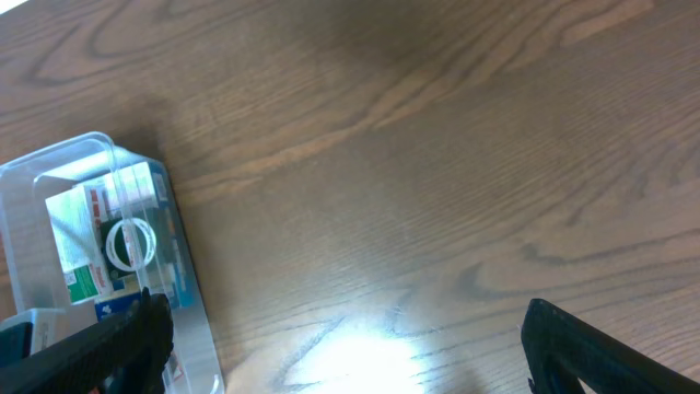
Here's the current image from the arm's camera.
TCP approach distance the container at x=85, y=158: 0.282 m
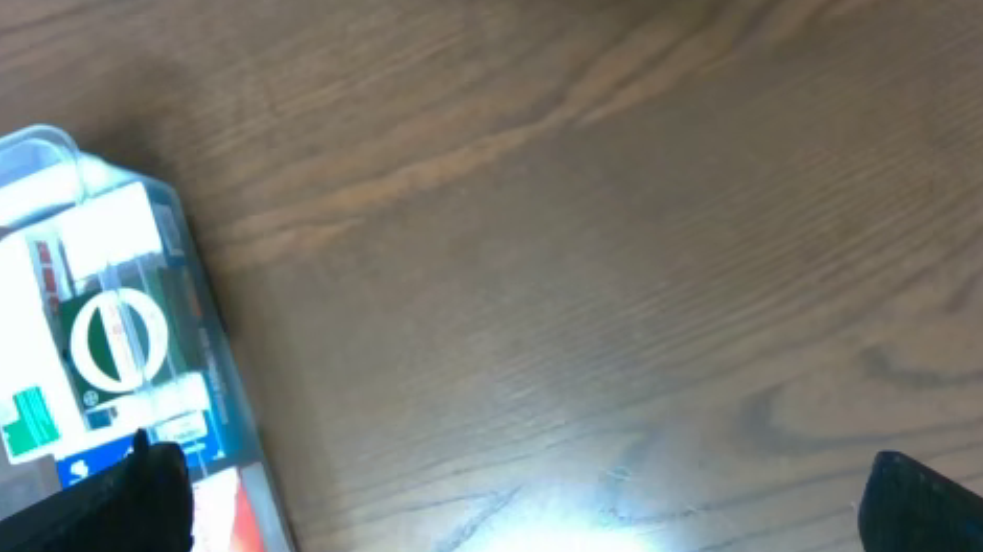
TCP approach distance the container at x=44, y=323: 0.253 m
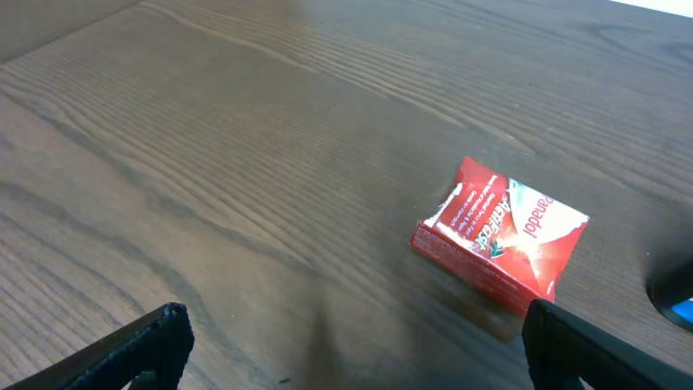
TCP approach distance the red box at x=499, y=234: 0.101 m
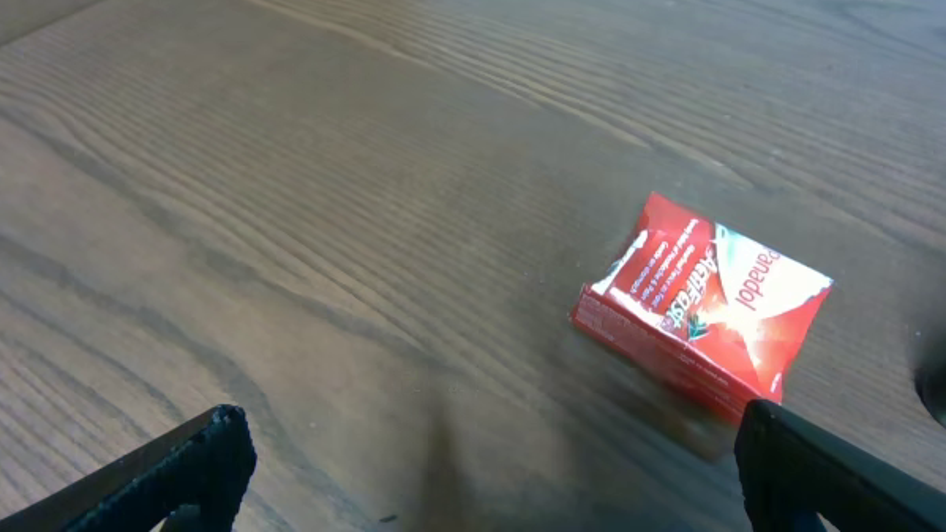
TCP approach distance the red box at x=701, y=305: 0.101 m
